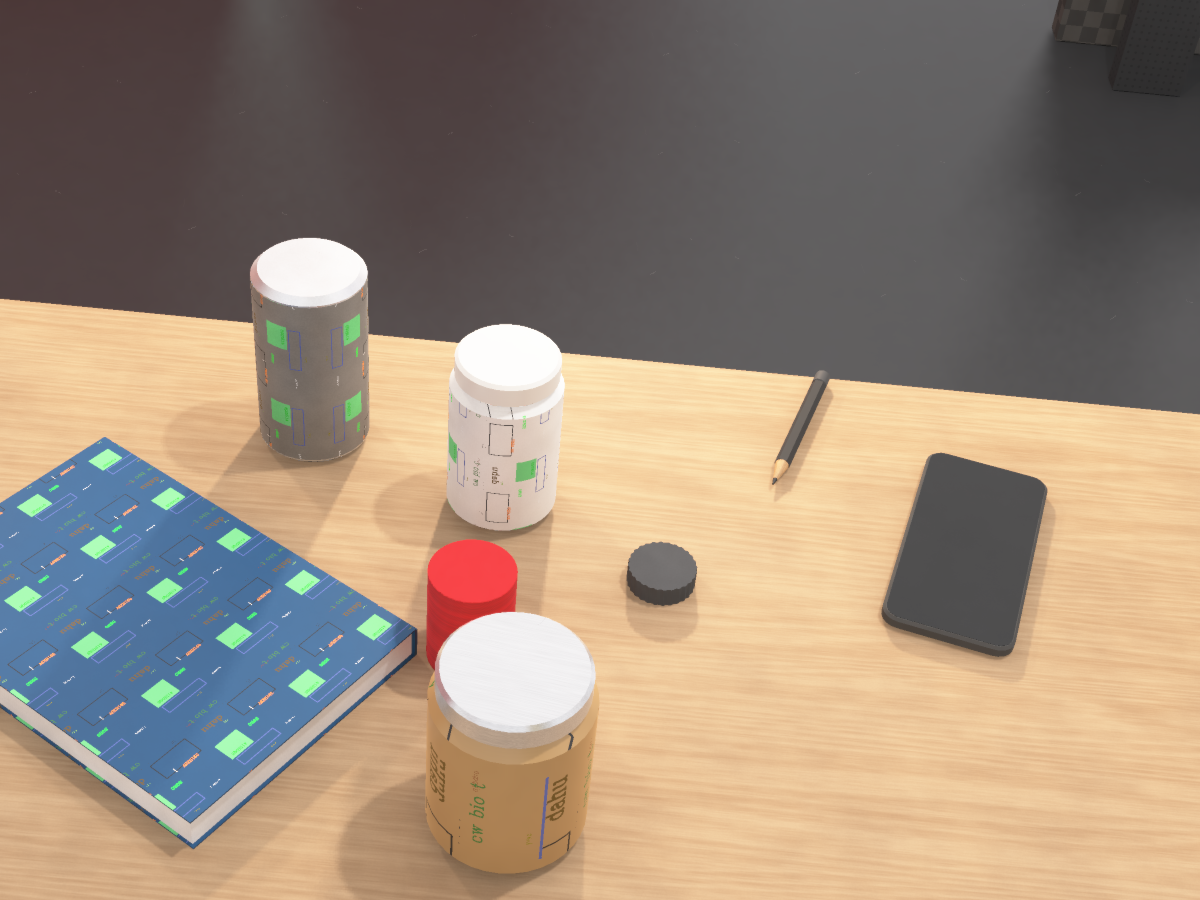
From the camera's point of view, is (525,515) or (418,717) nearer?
(418,717)

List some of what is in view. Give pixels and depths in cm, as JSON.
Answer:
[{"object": "can", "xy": [311, 348], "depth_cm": 97.8}, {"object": "jar", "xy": [504, 427], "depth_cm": 94.6}]

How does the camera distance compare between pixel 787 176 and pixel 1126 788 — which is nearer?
pixel 1126 788

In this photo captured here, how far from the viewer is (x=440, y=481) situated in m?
1.034

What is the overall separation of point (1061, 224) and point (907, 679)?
216.4 centimetres

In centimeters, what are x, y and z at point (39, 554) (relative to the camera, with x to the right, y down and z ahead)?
(-30.3, 5.6, 93.3)

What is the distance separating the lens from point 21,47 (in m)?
3.136

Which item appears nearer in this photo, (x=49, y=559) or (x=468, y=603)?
(x=468, y=603)

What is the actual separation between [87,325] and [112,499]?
7.70 inches

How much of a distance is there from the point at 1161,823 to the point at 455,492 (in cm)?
42.1

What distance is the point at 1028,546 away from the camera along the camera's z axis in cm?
101.8

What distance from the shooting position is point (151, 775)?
2.716 feet

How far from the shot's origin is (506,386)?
0.933 meters

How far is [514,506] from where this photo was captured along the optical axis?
0.986m

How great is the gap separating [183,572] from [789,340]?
1797 millimetres

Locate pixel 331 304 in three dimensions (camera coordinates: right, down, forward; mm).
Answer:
(-150, -81, 963)

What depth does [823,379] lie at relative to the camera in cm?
112.3

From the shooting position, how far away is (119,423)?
3.449 ft
